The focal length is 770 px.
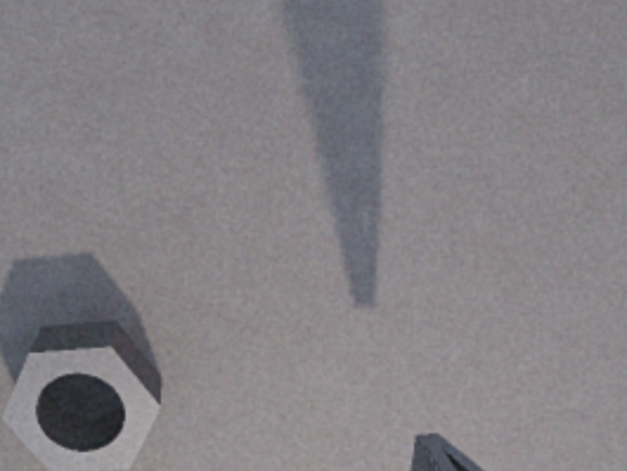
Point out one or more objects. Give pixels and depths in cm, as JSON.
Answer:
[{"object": "nut", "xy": [72, 431], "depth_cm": 14.1}]

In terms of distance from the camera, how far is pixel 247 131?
0.14 m

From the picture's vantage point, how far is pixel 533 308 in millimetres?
160

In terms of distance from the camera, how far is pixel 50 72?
0.13m

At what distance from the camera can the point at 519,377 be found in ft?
0.54
